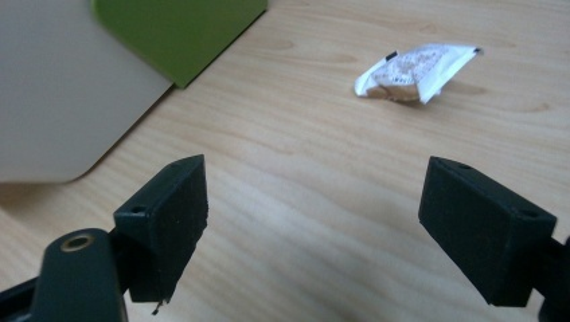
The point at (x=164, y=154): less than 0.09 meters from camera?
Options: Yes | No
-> No
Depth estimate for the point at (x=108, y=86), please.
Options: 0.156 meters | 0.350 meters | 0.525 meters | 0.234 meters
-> 0.156 meters
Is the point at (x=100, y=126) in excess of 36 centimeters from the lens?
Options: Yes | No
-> No
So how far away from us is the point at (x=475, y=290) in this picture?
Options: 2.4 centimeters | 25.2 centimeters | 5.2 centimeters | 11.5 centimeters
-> 11.5 centimeters
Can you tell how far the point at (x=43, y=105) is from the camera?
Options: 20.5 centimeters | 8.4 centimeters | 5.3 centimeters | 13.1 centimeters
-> 13.1 centimeters
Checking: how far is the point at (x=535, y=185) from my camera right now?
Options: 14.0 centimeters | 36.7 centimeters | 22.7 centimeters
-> 14.0 centimeters
